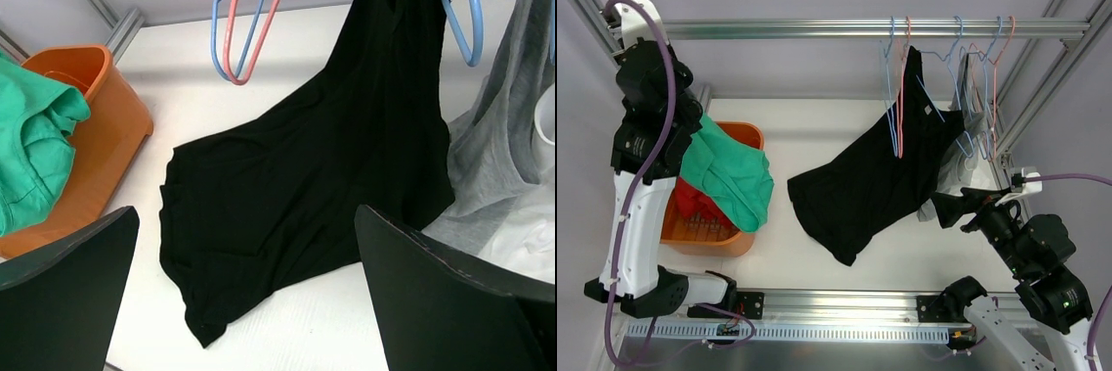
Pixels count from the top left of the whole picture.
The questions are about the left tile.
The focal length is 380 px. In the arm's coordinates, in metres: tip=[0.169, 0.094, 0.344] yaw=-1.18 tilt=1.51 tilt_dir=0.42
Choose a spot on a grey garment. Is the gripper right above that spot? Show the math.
Grey garment: pixel (511, 108)
Where the gripper would land: (366, 359)
Gap right in the image: about 0.154 m
Gap up in the image: about 0.126 m
Image right, in the arm's axes = (cos(yaw), sin(yaw)) = (cos(-1.18), sin(-1.18)) = (0.381, -0.925)
Image up, in the arm's axes = (-sin(yaw), cos(yaw)) = (0.925, 0.381)
Move = gap right * image right + gap up * image up = 0.154 * (0.381, -0.925) + 0.126 * (0.925, 0.381) = (0.175, -0.094) m
Goal = tip + move = (0.169, 0.094) + (0.175, -0.094) = (0.344, 0.000) m
Length of the move = sqrt(0.175^2 + (-0.094)^2) = 0.199 m
Lined up (within 0.02 m)? 0.199 >= 0.02, so no
